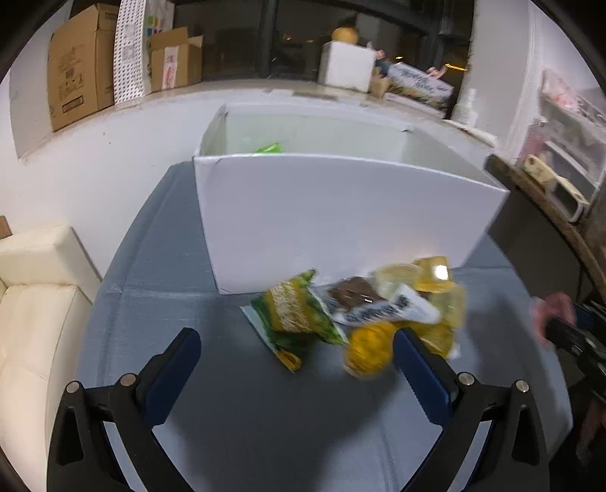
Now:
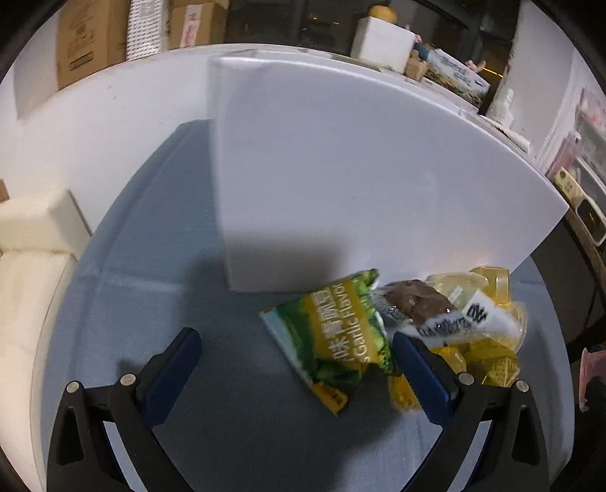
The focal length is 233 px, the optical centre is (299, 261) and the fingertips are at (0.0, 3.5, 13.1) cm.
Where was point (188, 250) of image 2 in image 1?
[188, 268]
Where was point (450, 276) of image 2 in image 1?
[390, 268]
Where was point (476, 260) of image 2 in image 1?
[416, 253]
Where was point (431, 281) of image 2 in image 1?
[370, 277]
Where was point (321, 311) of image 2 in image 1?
[276, 299]
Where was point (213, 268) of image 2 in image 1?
[207, 279]
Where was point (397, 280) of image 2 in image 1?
[341, 279]
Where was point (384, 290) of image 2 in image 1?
[330, 286]
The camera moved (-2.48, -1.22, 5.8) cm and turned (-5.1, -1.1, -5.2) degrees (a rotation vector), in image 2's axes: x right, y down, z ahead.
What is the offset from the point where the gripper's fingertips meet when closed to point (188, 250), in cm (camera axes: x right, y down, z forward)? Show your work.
Match in image 1: (188, 268)
Lens distortion: too large to triangulate
Depth by eye ≈ 14.5 cm
Right of the camera ≈ -7.5 cm
Down from the camera ≈ -0.8 cm
Offset = (right, down, depth) − fingertips = (-7.5, -0.8, 14.5) − (0.0, 3.5, 13.1) = (-7.5, -4.3, 1.4) cm
Between the fingers? no
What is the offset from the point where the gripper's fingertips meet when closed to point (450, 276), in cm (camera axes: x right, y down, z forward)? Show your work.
Match in image 1: (390, 268)
Lens distortion: too large to triangulate
Depth by eye ≈ 13.6 cm
Right of the camera ≈ 10.4 cm
Down from the camera ≈ 1.0 cm
Offset = (right, down, depth) − fingertips = (10.4, 1.0, 13.6) − (0.0, 3.5, 13.1) = (10.4, -2.5, 0.5) cm
Between the fingers? no
